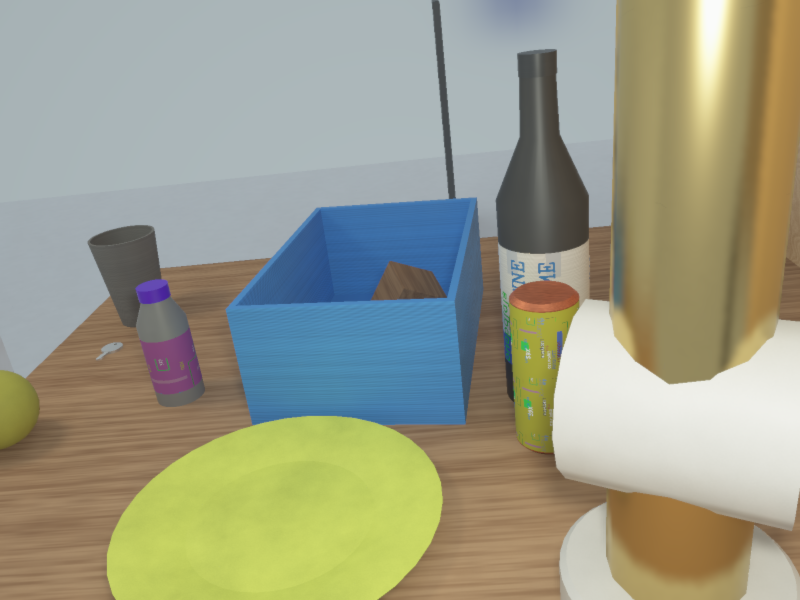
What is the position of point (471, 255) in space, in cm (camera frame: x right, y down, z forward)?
(7.5, -4.7, 74.5)

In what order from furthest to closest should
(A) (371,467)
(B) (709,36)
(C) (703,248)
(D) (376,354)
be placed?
1. (D) (376,354)
2. (A) (371,467)
3. (C) (703,248)
4. (B) (709,36)

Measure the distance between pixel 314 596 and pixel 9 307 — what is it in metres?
3.301

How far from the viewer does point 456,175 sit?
4.556 meters

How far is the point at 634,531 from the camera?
37.2 centimetres

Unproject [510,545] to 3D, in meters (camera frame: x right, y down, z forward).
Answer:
(0.076, 0.169, 0.486)

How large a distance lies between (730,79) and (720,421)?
145 millimetres

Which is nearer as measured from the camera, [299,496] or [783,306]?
[299,496]

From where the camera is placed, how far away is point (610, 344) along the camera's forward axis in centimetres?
34.7

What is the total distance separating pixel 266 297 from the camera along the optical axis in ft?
2.267

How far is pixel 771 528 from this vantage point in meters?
0.473

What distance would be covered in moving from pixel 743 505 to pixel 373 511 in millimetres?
278

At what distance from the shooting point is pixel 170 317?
68.2 centimetres

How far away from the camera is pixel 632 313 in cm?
33.1

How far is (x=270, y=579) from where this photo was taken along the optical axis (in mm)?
476

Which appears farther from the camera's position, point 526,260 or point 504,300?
point 504,300

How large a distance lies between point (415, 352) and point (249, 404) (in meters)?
0.169
